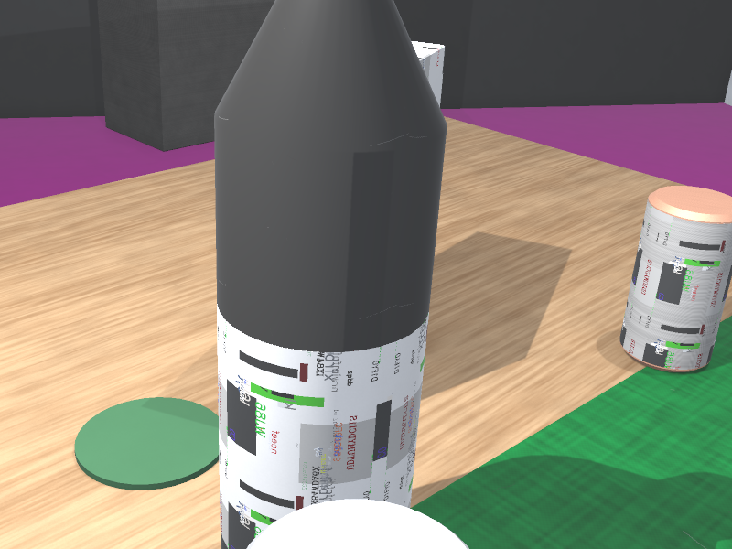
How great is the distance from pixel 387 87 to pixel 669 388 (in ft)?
1.32

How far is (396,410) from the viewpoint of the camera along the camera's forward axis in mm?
358

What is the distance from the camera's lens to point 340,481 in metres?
0.36

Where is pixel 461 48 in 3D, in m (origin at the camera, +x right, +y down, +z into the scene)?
(0.402, -0.948, 3.738)

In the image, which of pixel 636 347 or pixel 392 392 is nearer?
pixel 392 392

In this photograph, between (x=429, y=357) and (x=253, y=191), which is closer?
(x=253, y=191)

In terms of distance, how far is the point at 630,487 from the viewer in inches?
20.40

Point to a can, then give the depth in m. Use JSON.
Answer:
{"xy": [679, 279], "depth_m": 0.610}

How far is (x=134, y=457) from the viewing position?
51.3cm

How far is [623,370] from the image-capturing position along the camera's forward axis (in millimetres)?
643

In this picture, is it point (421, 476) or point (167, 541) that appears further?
point (421, 476)

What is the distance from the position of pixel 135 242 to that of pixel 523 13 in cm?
326.0

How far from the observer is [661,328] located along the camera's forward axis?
2.061 feet

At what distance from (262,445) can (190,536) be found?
0.446 ft

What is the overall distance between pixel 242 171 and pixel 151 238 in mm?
521

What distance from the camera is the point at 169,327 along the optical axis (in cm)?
66.3

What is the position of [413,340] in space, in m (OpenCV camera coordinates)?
(0.019, 0.026, 0.351)

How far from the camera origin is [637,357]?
2.125 feet
